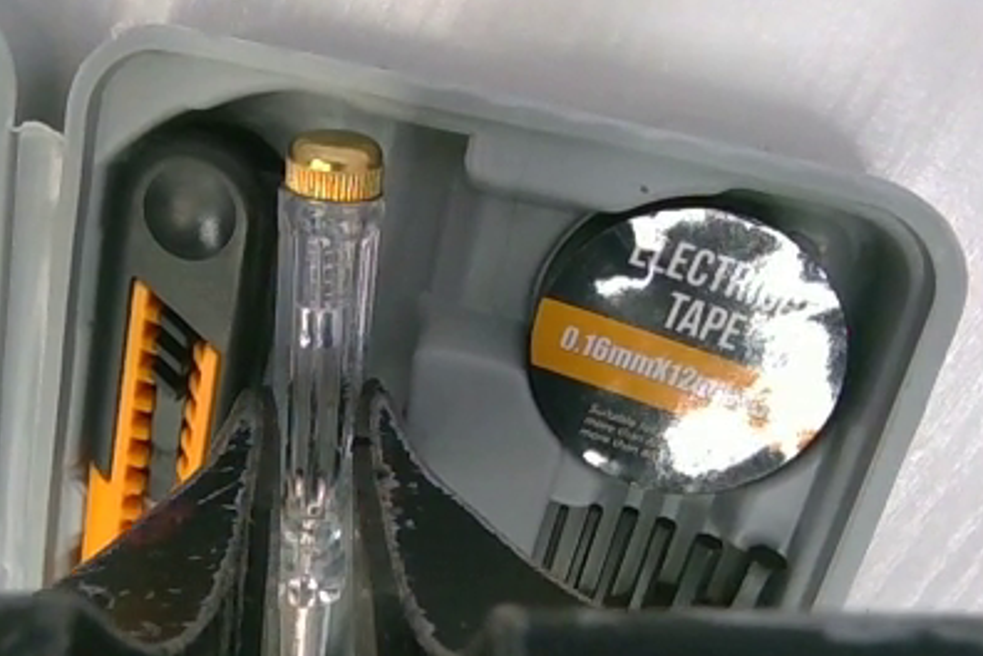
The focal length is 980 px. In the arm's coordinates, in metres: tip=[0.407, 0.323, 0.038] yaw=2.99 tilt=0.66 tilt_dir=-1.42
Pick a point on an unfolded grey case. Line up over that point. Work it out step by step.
Unfolded grey case: pixel (912, 326)
Going straight down, the gripper lands at: (325, 411)
Gap right in the picture ≈ 0.079 m
Gap up in the picture ≈ 0.020 m
Picture right, in the arm's axes = (cos(yaw), sin(yaw)) = (cos(2.99), sin(2.99)) = (-0.989, 0.151)
Picture up, in the arm's axes = (-sin(yaw), cos(yaw)) = (-0.151, -0.989)
Move = gap right × picture right + gap up × picture up = 0.079 × (-0.989, 0.151) + 0.020 × (-0.151, -0.989) = (-0.081, -0.008) m
Goal = tip + move = (0.407, 0.323) + (-0.081, -0.008) = (0.326, 0.315) m
Length of the move = √((-0.081)² + (-0.008)²) = 0.081 m
Lined up already (within 0.02 m)? 0.081 ≥ 0.02, so no
